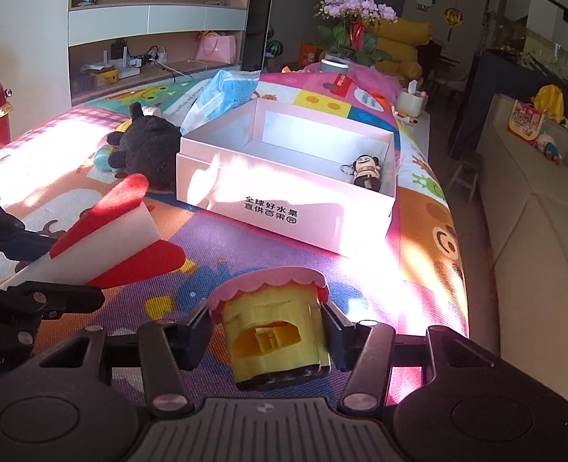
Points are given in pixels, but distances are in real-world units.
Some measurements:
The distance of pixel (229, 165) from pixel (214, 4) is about 2.538 metres.
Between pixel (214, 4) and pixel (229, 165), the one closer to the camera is pixel (229, 165).
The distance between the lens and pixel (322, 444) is 0.045 metres.
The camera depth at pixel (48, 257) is 0.137 metres.
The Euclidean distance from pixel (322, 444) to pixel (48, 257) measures 0.161 metres.
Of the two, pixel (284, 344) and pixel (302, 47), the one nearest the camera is pixel (284, 344).
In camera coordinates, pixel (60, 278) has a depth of 0.139 metres.
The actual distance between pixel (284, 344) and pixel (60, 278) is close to 0.123 metres.
